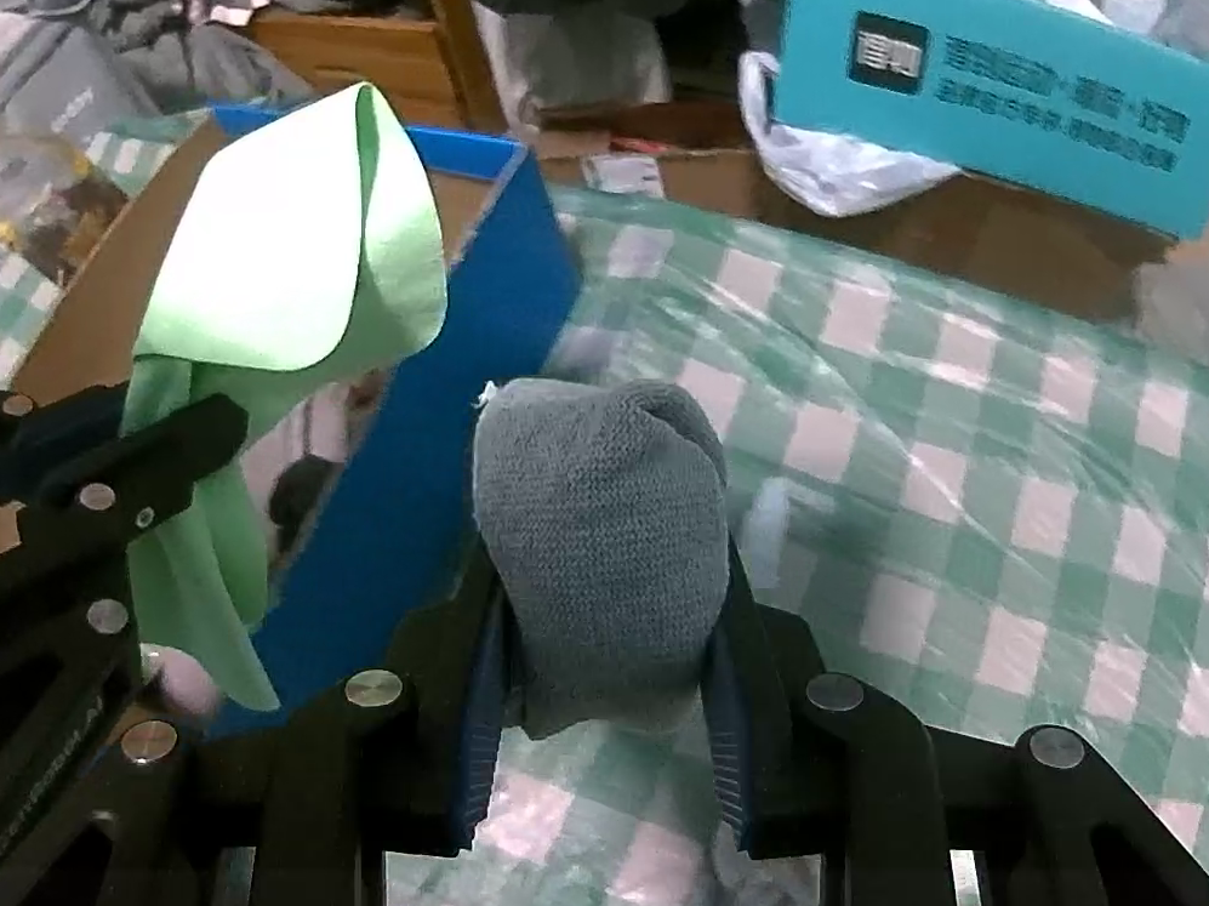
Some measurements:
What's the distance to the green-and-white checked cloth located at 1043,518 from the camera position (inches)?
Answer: 12.2 inches
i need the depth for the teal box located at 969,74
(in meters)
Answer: 0.428 meters
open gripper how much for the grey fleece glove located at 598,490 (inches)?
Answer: 1.3 inches
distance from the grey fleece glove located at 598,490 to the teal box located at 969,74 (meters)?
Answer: 0.460 meters
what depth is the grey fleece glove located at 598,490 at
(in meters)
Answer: 0.098 meters
